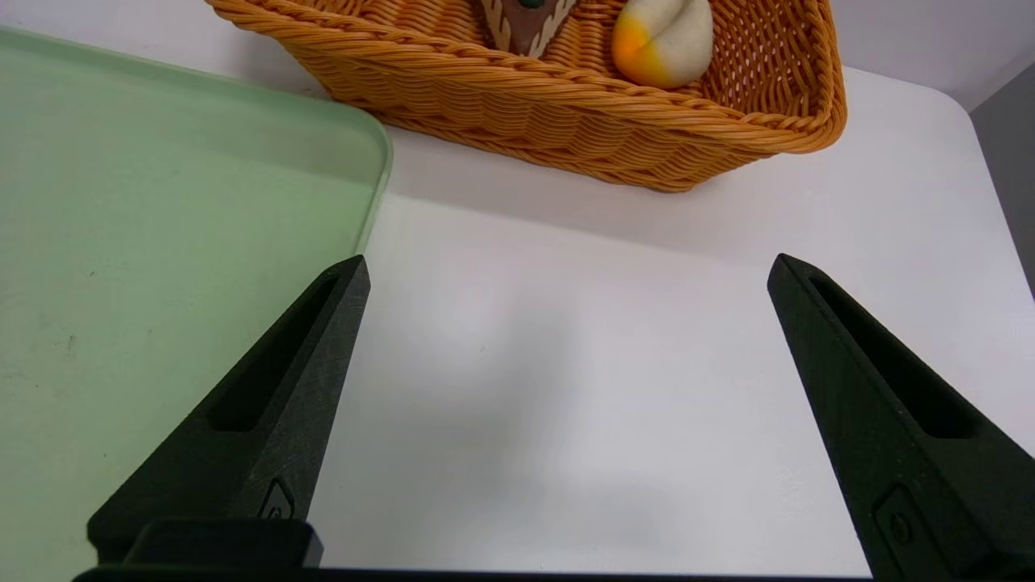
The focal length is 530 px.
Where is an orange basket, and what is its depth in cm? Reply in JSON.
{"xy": [400, 61], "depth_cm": 21.8}
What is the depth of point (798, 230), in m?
0.324
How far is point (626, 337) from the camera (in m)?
0.271
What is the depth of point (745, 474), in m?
0.249
